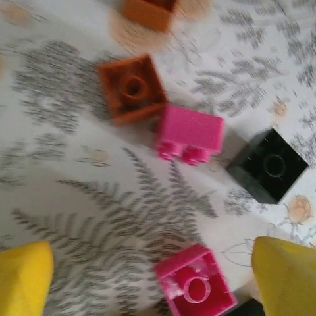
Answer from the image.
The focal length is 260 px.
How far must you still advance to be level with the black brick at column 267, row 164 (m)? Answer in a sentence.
Ignoring sideways offset, the black brick at column 267, row 164 is ahead of the fingertips along the approach axis by 0.061 m.

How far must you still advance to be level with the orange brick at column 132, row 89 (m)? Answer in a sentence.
Ignoring sideways offset, the orange brick at column 132, row 89 is ahead of the fingertips along the approach axis by 0.080 m.

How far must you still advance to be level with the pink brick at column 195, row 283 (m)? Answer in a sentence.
Ignoring sideways offset, the pink brick at column 195, row 283 is ahead of the fingertips along the approach axis by 0.022 m.

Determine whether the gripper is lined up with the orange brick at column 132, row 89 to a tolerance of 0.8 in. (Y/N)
N

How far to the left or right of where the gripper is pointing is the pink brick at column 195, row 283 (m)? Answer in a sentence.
Seen from the wrist camera, the pink brick at column 195, row 283 is offset from the fingertips by 0.023 m to the right.

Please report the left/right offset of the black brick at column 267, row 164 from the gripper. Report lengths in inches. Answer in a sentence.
The left-right offset of the black brick at column 267, row 164 with respect to the end effector is 2.6 in to the right.

